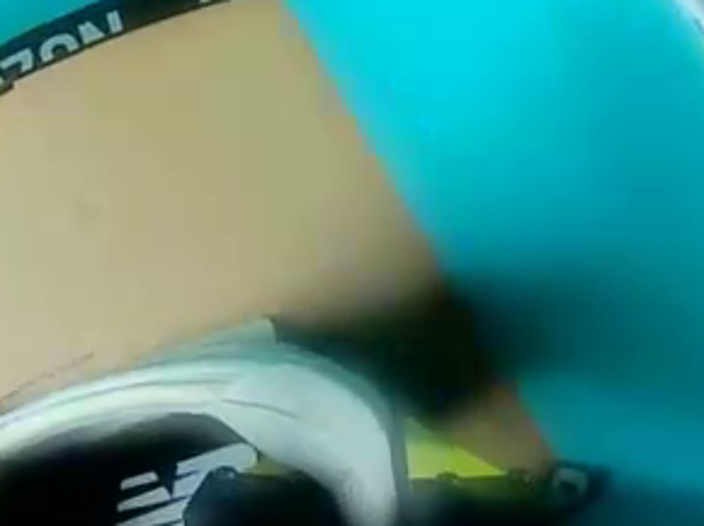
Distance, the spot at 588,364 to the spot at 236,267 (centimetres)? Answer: 13.3 centimetres
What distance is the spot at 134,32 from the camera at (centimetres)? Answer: 21.5 centimetres
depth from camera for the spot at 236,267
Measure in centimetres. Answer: 19.7 centimetres
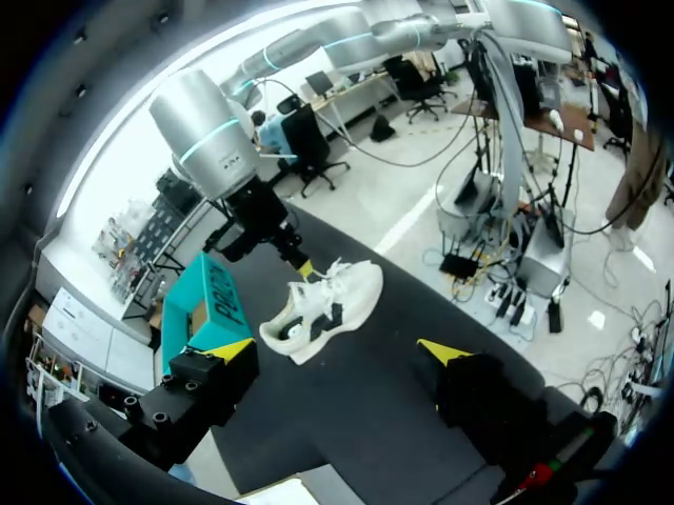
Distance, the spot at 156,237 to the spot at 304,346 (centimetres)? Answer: 286.7 centimetres
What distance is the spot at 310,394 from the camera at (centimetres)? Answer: 40.4 centimetres
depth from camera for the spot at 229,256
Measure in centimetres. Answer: 28.7 centimetres
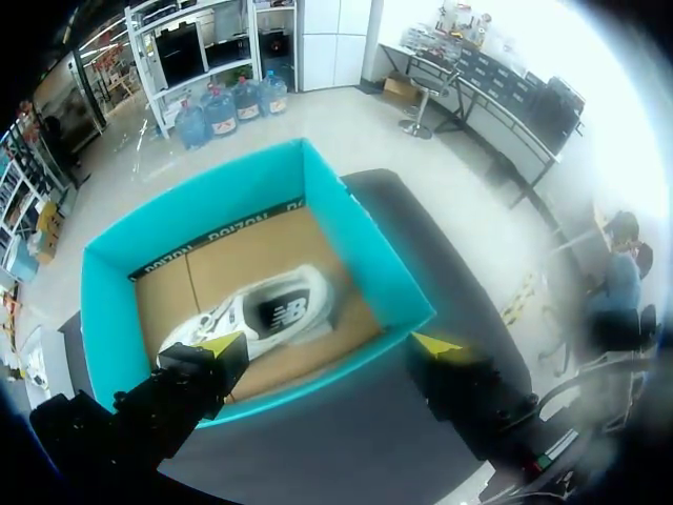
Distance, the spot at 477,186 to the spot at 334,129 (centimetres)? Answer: 142.1 centimetres
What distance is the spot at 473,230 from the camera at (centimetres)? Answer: 141.6 centimetres
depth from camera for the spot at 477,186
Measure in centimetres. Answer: 163.5 centimetres
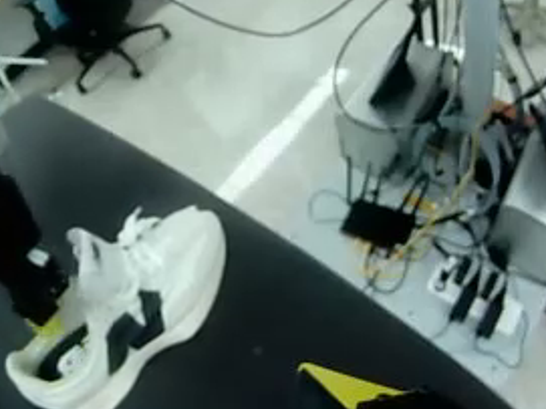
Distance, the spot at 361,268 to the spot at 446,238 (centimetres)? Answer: 25.8 centimetres
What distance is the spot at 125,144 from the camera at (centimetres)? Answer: 67.9 centimetres
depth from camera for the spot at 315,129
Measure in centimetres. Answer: 165.8 centimetres
